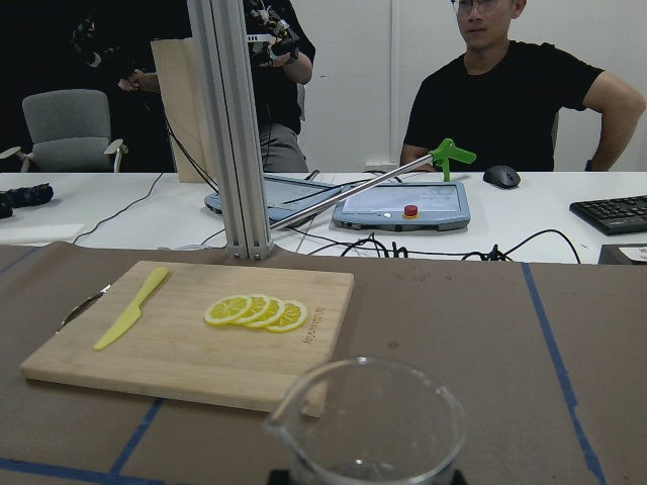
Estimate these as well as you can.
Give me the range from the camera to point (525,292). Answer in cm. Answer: roughly 60.0 cm
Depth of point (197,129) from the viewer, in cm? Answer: roughly 132.0 cm
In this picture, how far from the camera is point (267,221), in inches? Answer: roughly 27.3 in
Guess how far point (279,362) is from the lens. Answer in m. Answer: roughly 0.487 m
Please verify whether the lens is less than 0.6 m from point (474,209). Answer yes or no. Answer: no
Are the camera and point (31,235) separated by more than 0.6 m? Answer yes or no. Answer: yes
